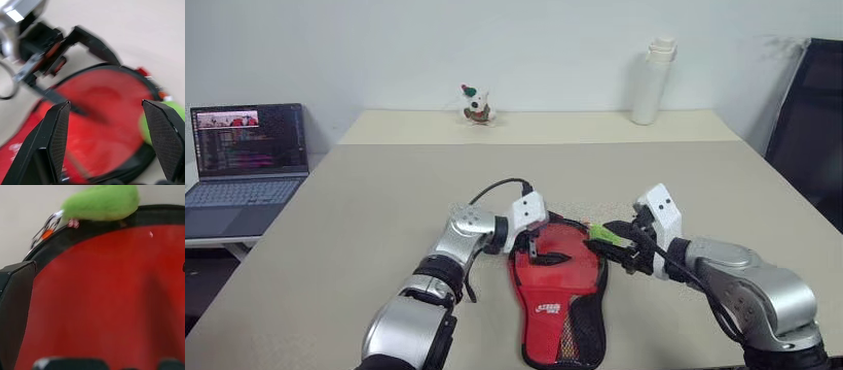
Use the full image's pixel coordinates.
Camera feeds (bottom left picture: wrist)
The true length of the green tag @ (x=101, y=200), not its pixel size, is 0.061 metres.
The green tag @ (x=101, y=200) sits 0.155 metres from the camera.
